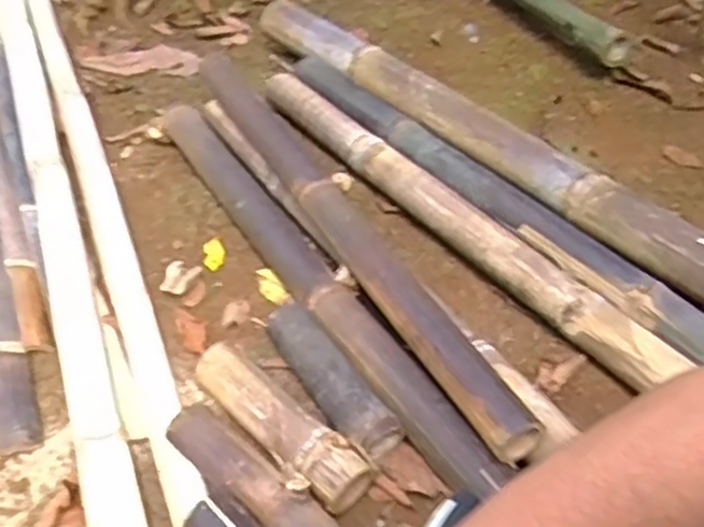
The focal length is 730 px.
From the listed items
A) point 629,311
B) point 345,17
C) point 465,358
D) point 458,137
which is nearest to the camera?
point 465,358

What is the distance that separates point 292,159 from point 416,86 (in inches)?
12.56

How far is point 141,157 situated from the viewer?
4.331 ft

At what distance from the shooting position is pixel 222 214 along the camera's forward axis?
1.185m

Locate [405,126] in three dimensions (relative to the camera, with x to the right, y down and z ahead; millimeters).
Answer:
(92, -235, 1247)

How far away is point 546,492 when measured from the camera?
1.100 feet

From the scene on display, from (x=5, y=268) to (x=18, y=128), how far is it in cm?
35.6

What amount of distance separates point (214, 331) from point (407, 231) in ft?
1.166

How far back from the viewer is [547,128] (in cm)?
135.3

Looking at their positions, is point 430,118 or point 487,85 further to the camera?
point 487,85

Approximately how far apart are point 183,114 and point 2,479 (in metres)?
0.685

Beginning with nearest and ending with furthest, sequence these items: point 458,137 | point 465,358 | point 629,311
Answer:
point 465,358 < point 629,311 < point 458,137

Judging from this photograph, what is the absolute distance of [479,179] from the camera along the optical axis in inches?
45.15

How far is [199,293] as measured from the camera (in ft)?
3.494

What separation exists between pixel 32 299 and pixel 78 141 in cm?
37.6

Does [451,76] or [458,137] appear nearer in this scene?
[458,137]

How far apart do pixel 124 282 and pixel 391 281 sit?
40.0 cm

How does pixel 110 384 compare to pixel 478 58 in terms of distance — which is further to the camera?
pixel 478 58

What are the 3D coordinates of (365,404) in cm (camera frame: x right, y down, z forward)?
(1.6, 16.6, 85.8)

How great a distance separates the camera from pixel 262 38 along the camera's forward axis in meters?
1.601

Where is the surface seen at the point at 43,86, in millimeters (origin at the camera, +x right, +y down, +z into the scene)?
(-577, -332, 1385)

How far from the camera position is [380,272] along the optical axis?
953 mm

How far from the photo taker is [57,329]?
97.6cm
